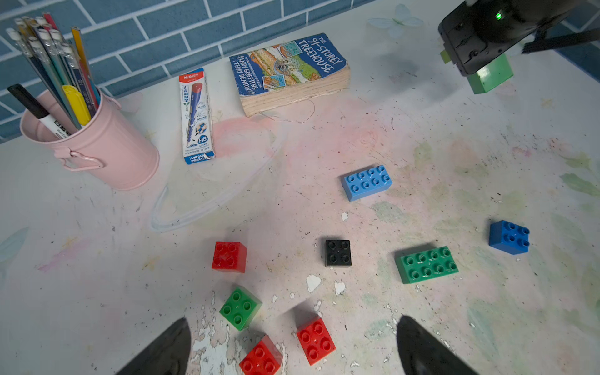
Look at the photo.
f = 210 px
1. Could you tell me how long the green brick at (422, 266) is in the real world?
around 6.8 centimeters
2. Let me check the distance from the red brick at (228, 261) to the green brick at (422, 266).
around 24.2 centimeters
